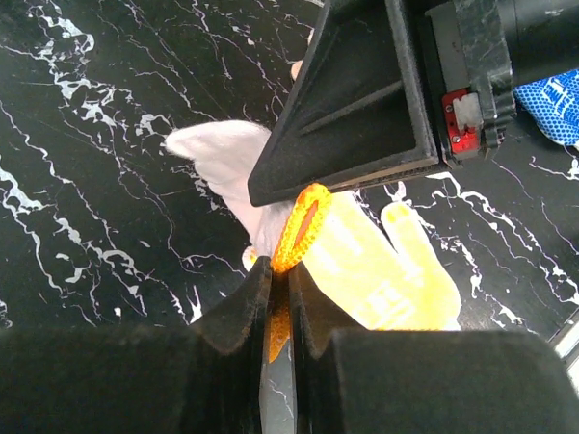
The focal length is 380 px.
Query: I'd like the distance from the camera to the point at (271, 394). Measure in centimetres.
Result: About 30.0 centimetres
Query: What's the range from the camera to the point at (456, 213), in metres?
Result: About 0.355 metres
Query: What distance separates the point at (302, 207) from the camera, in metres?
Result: About 0.128 metres
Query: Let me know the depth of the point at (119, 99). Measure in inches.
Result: About 14.0 inches
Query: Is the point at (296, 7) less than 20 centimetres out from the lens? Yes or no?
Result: No
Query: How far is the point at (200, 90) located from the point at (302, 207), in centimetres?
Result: About 28.2 centimetres
